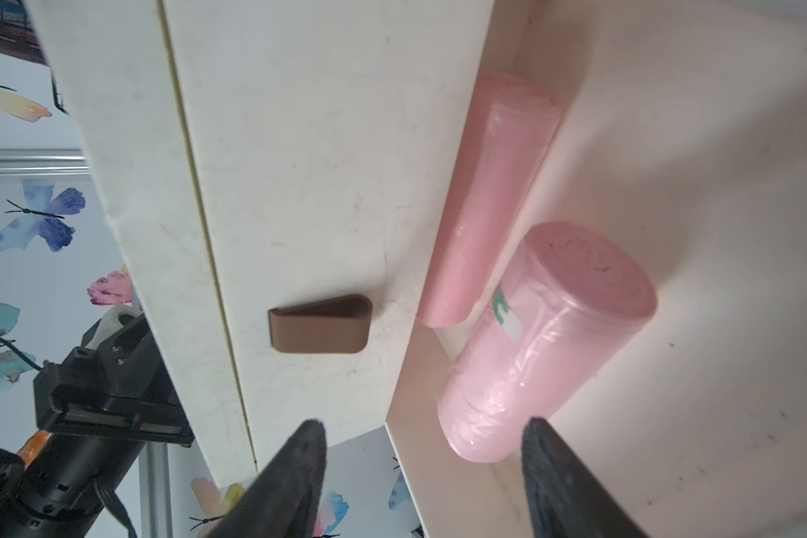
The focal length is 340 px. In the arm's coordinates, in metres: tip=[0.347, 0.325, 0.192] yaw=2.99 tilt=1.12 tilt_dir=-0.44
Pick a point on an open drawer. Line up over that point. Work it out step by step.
Open drawer: at (712, 157)
Going straight down, the gripper lands at: (574, 380)
Error right in the picture ≈ 0.017 m
Error up in the picture ≈ 0.074 m
Picture right, in the arm's axes = (cos(yaw), sin(yaw)) = (cos(2.99), sin(2.99)) = (-0.989, 0.151)
Picture up, in the arm's axes = (-sin(yaw), cos(yaw)) = (-0.151, -0.989)
Move = error right × picture right + error up × picture up = 0.017 × (-0.989, 0.151) + 0.074 × (-0.151, -0.989) = (-0.028, -0.071) m
Goal = tip + move = (0.347, 0.325) + (-0.028, -0.071) = (0.319, 0.254) m
Distance to move = √((-0.028)² + (-0.071)²) = 0.076 m
Lined up before moving (within 0.02 m)? 0.076 ≥ 0.02, so no
